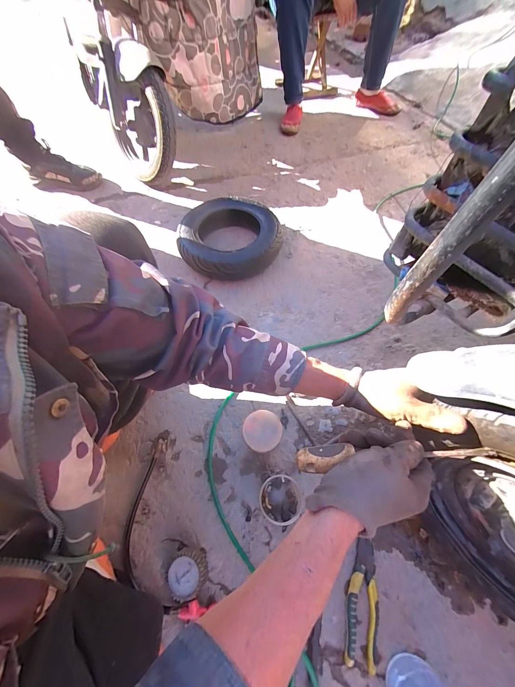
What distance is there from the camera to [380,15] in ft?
3.12

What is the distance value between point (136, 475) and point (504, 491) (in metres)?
0.63

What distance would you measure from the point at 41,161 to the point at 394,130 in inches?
56.31

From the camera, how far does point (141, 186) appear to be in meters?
1.05

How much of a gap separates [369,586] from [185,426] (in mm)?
463

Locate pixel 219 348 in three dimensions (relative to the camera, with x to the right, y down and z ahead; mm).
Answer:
(-51, 7, 356)

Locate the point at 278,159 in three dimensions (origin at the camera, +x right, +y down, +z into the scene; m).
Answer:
(0.087, -0.776, 1.114)

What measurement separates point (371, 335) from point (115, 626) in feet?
2.48

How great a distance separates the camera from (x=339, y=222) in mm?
944

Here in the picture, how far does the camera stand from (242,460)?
23.22 inches

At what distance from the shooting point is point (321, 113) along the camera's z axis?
1.25m

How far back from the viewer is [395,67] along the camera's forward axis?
4.316 ft

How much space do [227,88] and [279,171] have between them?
35.4cm

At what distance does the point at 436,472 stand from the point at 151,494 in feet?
1.74

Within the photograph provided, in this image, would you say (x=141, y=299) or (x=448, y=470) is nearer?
(x=141, y=299)

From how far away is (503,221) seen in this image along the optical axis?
31.6 cm

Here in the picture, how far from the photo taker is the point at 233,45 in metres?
0.96

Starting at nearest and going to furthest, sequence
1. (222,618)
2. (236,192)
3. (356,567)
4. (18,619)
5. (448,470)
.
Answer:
1. (18,619)
2. (222,618)
3. (448,470)
4. (356,567)
5. (236,192)

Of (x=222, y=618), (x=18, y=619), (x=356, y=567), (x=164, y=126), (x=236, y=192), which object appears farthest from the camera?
(x=236, y=192)

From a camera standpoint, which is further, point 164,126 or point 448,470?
point 164,126

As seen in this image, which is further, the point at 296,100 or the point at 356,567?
the point at 296,100

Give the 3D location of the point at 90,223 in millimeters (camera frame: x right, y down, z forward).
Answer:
(-191, -136, 302)

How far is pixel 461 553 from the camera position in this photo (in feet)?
1.26
